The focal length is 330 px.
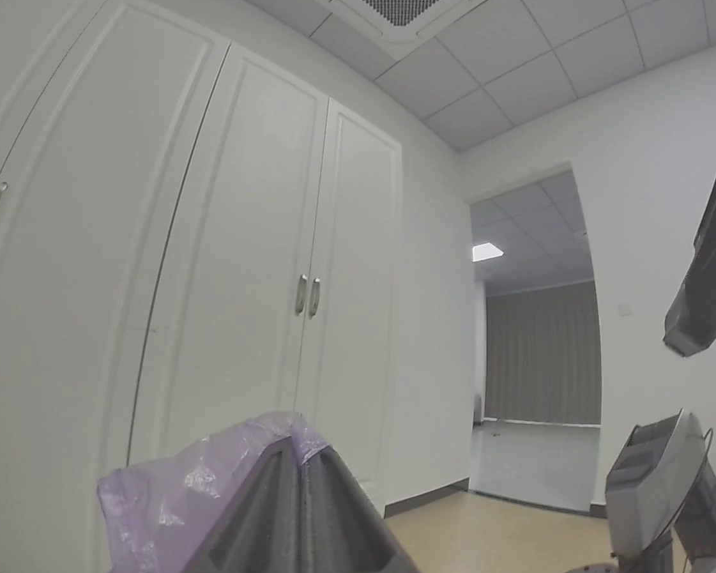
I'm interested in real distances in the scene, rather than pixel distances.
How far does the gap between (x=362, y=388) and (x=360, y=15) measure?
211.3 cm

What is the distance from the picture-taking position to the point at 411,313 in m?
2.14

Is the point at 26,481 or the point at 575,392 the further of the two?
the point at 575,392

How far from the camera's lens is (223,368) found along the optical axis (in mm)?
708

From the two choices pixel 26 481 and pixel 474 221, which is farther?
pixel 474 221

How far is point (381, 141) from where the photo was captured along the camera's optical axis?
4.121 feet

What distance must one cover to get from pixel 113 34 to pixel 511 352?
25.388 ft

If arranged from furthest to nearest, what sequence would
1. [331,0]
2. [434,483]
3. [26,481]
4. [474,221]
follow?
[474,221] → [434,483] → [331,0] → [26,481]

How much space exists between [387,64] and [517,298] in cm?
633.5

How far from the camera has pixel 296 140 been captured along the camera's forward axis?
37.73 inches

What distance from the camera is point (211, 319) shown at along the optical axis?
27.70 inches

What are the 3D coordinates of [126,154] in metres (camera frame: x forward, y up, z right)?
(0.597, 0.301, -0.514)

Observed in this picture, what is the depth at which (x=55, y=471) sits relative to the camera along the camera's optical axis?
1.373ft

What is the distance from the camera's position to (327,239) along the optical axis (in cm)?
98.5

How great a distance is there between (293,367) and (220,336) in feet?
0.71

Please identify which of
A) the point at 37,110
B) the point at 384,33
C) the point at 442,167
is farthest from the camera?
the point at 442,167

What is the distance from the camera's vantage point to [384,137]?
4.148 ft

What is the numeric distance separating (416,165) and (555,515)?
2.63 m

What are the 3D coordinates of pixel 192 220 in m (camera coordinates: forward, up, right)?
(0.698, 0.154, -0.381)

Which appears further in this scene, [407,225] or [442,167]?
[442,167]

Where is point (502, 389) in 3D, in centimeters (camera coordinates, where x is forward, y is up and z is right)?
(681.6, -218.8, 312.7)

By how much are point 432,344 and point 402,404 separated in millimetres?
514

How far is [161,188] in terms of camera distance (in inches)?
25.68
